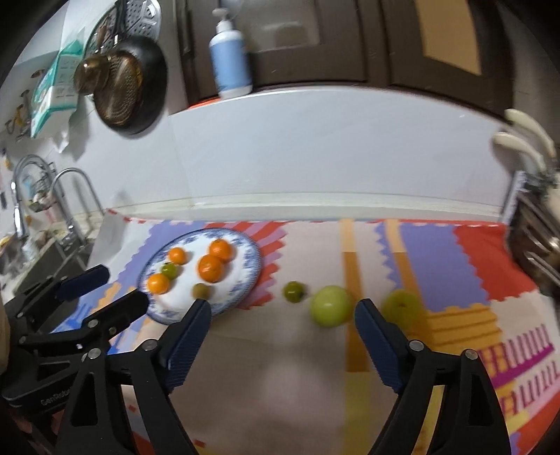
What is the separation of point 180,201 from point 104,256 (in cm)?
23.9

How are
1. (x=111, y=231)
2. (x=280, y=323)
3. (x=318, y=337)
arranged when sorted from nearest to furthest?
(x=318, y=337)
(x=280, y=323)
(x=111, y=231)

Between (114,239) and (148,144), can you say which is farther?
(114,239)

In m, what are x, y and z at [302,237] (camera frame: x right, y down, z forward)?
(0.034, -0.006, 0.378)

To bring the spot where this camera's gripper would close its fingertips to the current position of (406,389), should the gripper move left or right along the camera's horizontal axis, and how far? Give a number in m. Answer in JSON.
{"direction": "right", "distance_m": 0.038}

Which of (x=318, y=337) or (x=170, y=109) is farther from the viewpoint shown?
(x=170, y=109)

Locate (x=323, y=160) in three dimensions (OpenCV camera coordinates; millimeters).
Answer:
(67, -135, 343)

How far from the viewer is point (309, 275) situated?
0.31 meters

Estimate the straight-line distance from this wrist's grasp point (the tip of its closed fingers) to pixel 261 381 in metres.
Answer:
0.13

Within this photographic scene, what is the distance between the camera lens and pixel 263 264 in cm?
33.9

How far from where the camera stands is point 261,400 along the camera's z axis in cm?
17.5

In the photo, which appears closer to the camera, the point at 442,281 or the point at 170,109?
the point at 442,281

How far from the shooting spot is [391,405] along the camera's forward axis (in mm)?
149

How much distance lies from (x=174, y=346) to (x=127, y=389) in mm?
236

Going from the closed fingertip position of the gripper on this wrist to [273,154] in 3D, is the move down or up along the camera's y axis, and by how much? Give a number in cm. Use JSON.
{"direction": "up", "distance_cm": 18.4}

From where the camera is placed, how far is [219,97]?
33.1cm

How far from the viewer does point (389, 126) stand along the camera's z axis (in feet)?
0.92

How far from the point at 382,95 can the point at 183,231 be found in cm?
45.2

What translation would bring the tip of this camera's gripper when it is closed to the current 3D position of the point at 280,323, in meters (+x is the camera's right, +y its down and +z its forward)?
(-0.005, 0.065, 0.122)

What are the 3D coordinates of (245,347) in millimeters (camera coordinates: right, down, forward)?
(-44, 125, 227)

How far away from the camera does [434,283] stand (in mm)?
262

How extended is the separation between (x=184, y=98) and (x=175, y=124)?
81 millimetres

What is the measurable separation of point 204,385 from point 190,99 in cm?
50.0

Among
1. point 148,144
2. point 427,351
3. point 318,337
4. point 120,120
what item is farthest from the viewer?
point 148,144

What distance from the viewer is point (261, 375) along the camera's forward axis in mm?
199

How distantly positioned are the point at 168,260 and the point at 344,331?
32.0 centimetres

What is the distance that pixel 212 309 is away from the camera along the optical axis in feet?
0.86
